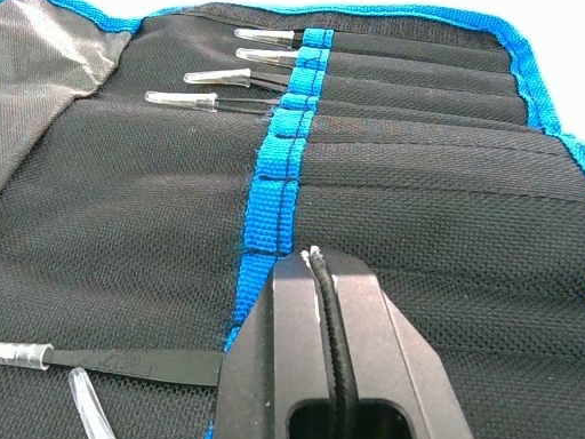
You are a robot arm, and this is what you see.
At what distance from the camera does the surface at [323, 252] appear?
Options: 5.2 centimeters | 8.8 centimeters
8.8 centimeters
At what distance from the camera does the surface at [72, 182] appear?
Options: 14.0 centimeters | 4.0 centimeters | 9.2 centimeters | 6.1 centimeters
14.0 centimeters
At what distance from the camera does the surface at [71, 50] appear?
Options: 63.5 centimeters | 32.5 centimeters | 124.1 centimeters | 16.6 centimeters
16.6 centimeters
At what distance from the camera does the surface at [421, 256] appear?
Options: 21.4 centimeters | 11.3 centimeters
11.3 centimeters
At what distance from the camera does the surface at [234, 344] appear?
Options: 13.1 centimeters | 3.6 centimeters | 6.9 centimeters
6.9 centimeters
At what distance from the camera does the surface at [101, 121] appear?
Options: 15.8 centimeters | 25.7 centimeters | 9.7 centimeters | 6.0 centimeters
15.8 centimeters
